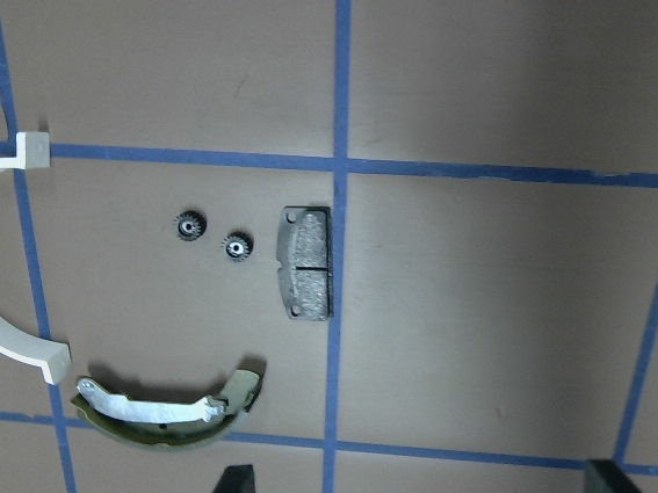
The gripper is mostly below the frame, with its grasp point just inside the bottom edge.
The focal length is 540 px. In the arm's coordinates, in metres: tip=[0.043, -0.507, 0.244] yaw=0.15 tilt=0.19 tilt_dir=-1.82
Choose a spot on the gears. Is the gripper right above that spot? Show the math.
Gears: pixel (188, 224)
Going straight down, the gripper lands at: (416, 260)
Gap right in the picture ≈ -0.170 m
Gap up in the picture ≈ 0.031 m
Picture right, in the arm's axes = (cos(yaw), sin(yaw)) = (cos(0.15), sin(0.15)) = (0.989, 0.149)
Picture up, in the arm's axes = (-sin(yaw), cos(yaw)) = (-0.149, 0.989)
Move = gap right × picture right + gap up × picture up = -0.170 × (0.989, 0.149) + 0.031 × (-0.149, 0.989) = (-0.173, 0.005) m
Goal = tip + move = (0.043, -0.507) + (-0.173, 0.005) = (-0.130, -0.502) m
Distance to move = √((-0.173)² + 0.005²) = 0.173 m
Lined up (within 0.02 m)? 0.173 ≥ 0.02, so no
